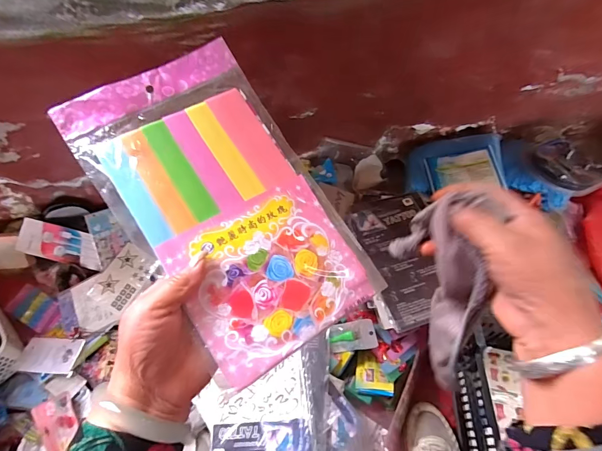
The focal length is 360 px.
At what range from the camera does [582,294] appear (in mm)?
228

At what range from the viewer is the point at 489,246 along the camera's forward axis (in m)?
0.247

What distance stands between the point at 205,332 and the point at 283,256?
0.282ft

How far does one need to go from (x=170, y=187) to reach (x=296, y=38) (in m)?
0.468

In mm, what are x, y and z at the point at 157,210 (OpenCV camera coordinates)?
(-116, -12, 295)

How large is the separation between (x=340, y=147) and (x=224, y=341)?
727 mm

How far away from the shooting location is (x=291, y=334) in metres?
0.294

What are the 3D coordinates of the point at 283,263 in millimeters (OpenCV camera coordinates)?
(-15, 32, 308)

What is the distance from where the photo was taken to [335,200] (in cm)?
83.0

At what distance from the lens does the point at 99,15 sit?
551 mm

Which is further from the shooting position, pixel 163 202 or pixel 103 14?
pixel 103 14

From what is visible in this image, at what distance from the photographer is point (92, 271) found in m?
0.833

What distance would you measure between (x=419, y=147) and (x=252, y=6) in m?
0.561

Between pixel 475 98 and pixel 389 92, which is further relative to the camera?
pixel 475 98

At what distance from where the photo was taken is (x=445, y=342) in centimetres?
31.8

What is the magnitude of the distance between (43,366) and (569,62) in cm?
131.5

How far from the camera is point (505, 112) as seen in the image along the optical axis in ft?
3.036

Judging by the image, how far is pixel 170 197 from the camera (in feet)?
0.985

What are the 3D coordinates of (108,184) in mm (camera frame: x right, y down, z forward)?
(-156, -33, 295)

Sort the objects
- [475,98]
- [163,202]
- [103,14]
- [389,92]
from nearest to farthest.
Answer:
1. [163,202]
2. [103,14]
3. [389,92]
4. [475,98]

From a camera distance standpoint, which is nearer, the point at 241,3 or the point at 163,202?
the point at 163,202

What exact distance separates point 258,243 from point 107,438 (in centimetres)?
16.7

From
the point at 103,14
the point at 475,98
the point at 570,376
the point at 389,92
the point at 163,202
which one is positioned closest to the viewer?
the point at 570,376
